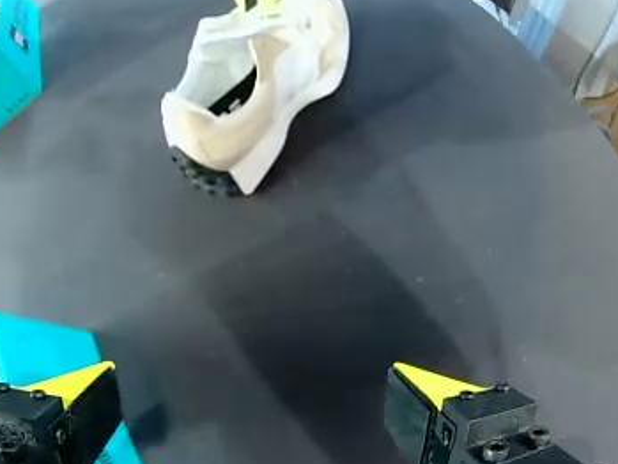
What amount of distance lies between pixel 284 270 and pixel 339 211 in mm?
76

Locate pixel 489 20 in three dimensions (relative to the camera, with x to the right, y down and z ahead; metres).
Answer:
(0.268, -0.293, 0.427)

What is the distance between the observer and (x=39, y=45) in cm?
51.6

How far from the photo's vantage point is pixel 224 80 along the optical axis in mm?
338

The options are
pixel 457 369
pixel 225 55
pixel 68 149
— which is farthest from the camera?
pixel 68 149

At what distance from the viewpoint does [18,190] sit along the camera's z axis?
405mm

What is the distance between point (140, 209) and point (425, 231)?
29.4cm

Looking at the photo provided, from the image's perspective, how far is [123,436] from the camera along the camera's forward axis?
0.29 m

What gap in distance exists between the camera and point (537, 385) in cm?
28.7

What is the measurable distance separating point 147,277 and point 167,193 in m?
0.09

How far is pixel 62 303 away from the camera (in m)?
0.35

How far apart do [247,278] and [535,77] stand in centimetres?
43.3

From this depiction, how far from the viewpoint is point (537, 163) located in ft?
1.17

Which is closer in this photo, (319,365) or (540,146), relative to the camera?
(319,365)

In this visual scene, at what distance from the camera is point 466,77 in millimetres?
396

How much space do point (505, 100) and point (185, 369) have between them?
1.487 ft

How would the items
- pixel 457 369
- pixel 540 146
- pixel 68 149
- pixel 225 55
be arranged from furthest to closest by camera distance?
1. pixel 68 149
2. pixel 540 146
3. pixel 225 55
4. pixel 457 369

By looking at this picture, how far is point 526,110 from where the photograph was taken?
0.38m

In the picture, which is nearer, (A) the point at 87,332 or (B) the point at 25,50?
(A) the point at 87,332

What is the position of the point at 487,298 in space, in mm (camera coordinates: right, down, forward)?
(168, 61, 318)

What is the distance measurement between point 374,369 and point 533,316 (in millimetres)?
164

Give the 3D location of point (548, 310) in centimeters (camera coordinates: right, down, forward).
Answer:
(23.7, 7.6, 30.8)

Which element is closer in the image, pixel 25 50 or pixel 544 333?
pixel 544 333
